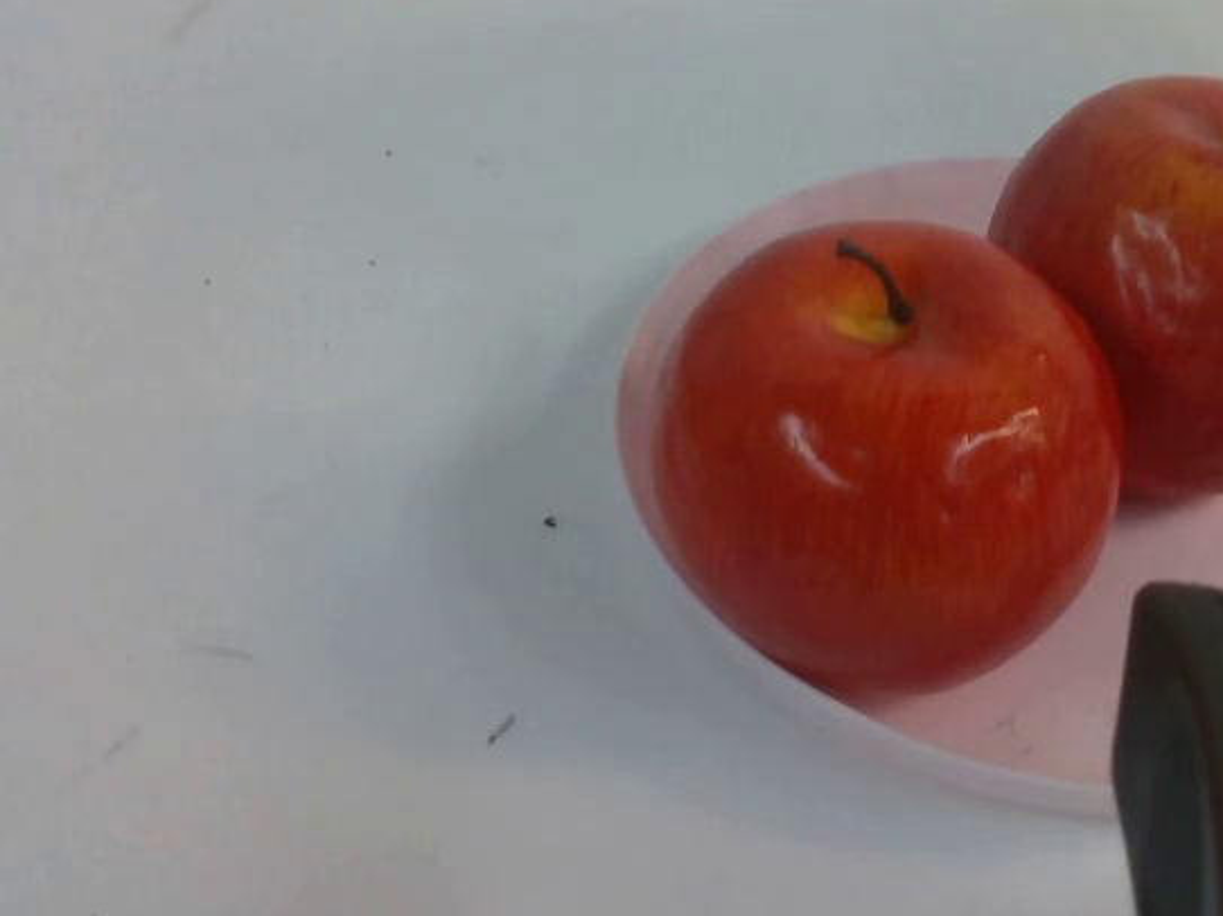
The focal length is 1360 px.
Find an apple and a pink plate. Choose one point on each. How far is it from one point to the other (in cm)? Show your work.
Apple: pixel (890, 447), depth ≈ 20.1 cm
Pink plate: pixel (1021, 734), depth ≈ 24.4 cm
Offset across the image ≈ 6.0 cm
Depth offset = 24.4 - 20.1 = 4.3 cm
Distance = sqrt(offset across the image^2 + depth offset^2) = sqrt(6.0^2 + 4.3^2) = 7.4 cm
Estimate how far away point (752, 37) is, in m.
0.441
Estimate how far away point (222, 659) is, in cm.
26.1
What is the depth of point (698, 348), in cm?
22.1
